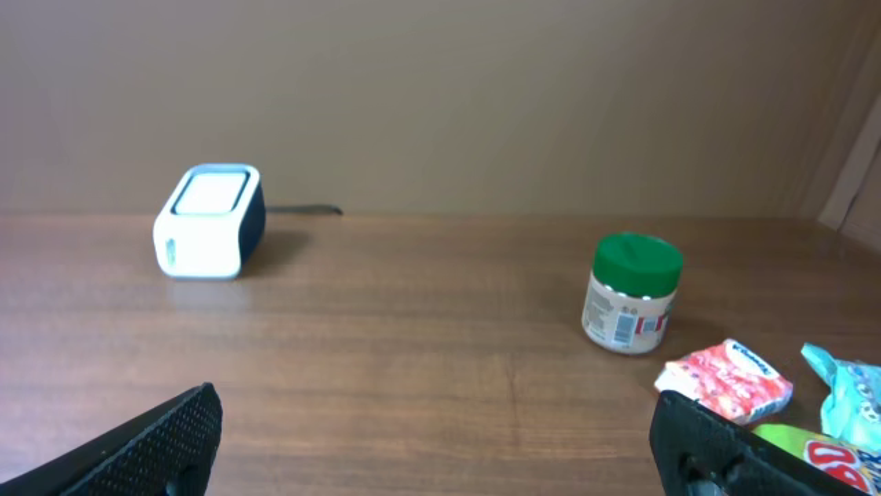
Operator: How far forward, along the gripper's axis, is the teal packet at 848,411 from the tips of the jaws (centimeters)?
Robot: 15.0
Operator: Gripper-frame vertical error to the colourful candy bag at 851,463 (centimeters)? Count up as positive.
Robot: -14.3
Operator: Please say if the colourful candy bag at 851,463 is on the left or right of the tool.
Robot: right
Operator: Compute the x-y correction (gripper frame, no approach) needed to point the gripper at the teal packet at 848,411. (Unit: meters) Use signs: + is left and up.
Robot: -0.270, -0.148
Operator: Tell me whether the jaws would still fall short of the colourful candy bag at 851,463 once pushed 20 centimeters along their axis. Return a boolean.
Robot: False
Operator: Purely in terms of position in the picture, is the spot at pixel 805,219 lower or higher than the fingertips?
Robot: Higher
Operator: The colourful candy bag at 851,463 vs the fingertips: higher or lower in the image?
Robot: Lower
